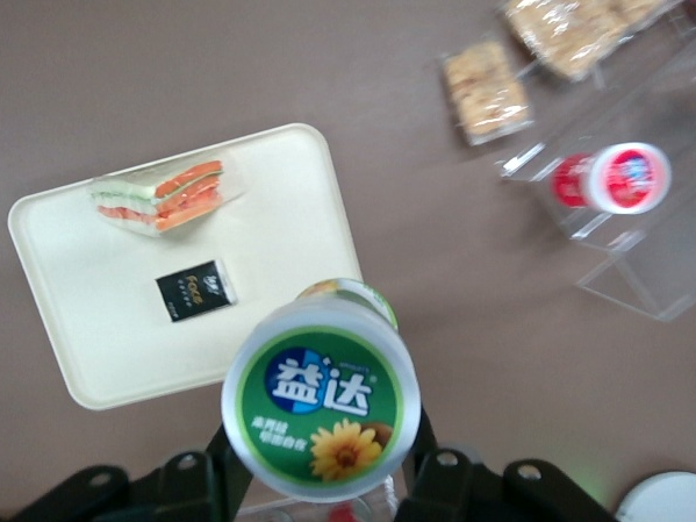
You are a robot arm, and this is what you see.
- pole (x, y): Not in this picture.
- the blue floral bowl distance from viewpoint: Blue floral bowl not visible.
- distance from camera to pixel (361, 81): 0.498 meters.
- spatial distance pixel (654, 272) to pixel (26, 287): 0.752 meters.
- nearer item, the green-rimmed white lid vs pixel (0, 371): The green-rimmed white lid.
